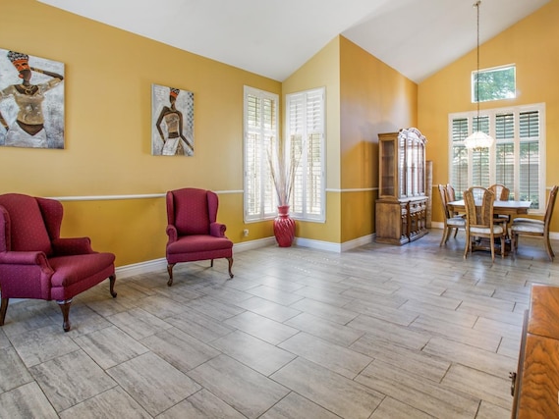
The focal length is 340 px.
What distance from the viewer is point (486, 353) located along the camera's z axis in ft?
7.70

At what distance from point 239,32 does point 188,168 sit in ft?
6.66

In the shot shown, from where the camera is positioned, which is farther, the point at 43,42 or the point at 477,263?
the point at 477,263

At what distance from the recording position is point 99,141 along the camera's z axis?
3.96m

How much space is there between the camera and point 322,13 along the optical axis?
15.9 ft

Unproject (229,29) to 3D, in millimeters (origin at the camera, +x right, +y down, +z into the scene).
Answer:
(-686, -2461, 4692)

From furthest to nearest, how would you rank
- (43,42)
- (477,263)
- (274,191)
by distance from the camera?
(274,191) > (477,263) > (43,42)

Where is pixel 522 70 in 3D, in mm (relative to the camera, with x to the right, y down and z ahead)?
(4841, -2784, 6798)

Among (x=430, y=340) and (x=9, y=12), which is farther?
(x=9, y=12)

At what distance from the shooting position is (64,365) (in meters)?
2.27

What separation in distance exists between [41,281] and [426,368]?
298 cm

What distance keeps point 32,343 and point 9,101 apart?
232cm

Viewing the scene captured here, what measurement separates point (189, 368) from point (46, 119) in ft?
9.80

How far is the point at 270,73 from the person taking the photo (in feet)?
19.5

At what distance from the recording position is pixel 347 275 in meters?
4.29

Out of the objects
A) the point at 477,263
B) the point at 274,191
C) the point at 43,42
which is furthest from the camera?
the point at 274,191

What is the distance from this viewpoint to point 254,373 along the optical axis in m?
2.15

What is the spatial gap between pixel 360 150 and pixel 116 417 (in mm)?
5301

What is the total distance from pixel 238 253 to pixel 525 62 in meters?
6.74

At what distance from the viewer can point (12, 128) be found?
3347 mm

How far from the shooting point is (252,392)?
1.95m

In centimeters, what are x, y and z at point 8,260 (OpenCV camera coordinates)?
(-221, 42, 281)

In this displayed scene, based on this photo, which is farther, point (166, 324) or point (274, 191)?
point (274, 191)
